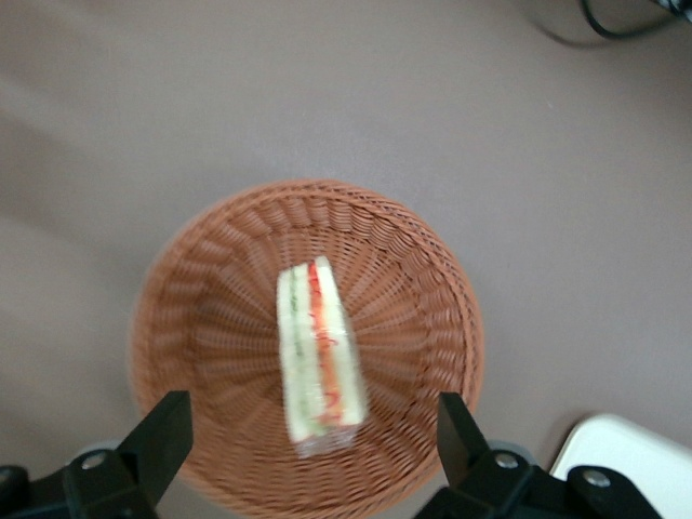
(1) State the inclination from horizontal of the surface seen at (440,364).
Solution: 53°.
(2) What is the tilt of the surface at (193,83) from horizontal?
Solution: 0°.
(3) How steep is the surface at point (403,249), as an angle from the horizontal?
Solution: 62°.
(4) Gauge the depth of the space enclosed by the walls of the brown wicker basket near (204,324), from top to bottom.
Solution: 0.045m.
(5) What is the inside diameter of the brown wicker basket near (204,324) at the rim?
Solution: 0.266m.
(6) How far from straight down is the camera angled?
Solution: 3°.
